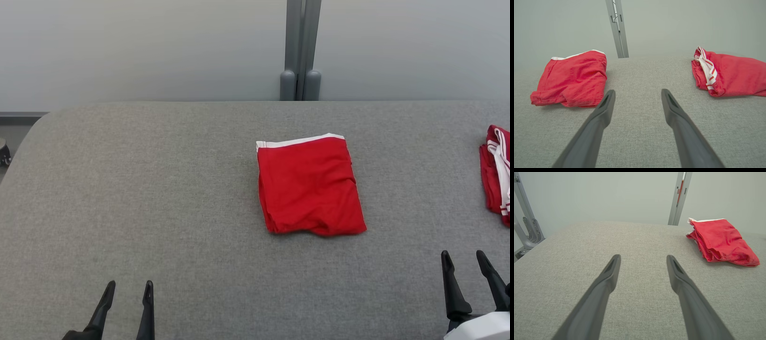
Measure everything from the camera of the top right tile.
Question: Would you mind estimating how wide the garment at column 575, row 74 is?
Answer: around 164 millimetres

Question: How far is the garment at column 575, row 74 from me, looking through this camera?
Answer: around 278 millimetres

